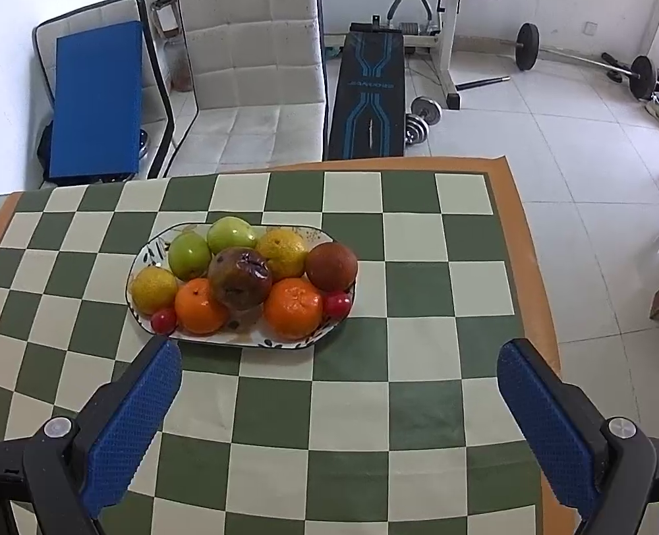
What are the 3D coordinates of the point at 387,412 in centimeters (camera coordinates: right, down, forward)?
(5.9, 15.3, 40.5)

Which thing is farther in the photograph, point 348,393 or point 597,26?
point 597,26

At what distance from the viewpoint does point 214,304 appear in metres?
0.422

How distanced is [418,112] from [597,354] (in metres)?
1.237

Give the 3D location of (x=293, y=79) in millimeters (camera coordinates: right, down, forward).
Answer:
(-106, -540, 1081)

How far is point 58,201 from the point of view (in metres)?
0.580

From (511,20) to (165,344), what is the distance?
2562 mm

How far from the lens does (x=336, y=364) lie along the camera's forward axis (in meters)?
0.435

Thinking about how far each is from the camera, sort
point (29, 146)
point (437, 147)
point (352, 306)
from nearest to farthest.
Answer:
point (352, 306) → point (29, 146) → point (437, 147)

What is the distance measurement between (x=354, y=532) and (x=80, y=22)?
134.1 centimetres

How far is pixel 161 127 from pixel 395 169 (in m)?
0.888

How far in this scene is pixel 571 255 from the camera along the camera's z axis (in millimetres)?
1324

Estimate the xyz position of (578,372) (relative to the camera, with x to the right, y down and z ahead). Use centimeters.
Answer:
(78.9, 35.6, 109.7)

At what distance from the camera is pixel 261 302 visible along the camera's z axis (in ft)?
1.359

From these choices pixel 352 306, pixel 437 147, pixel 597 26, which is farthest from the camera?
pixel 597 26

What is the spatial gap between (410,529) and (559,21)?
264.3 centimetres

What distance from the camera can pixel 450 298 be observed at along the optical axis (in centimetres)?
46.9

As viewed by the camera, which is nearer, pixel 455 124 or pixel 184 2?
pixel 184 2

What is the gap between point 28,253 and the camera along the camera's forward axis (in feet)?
1.727

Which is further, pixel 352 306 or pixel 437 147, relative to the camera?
pixel 437 147

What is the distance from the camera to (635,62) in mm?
1778

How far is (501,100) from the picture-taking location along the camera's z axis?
5.957 ft

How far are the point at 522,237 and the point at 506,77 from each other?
1.886 metres
